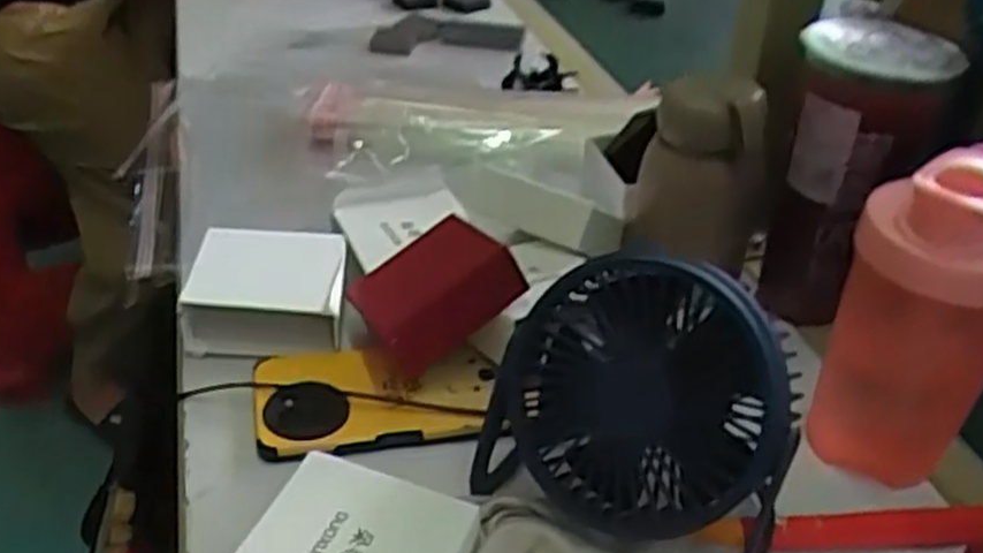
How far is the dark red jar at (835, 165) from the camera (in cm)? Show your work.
Endpoints: (896, 22), (768, 311)
Actual span ≈ 20.4 cm
Span in the image = √((896 − 768)² + (311 − 22)²) = 316 px
Focal length ≈ 900 px
Distance from the camera = focal length × actual span ÷ span in the image = 900 × 20.4 ÷ 316 = 58.1 cm
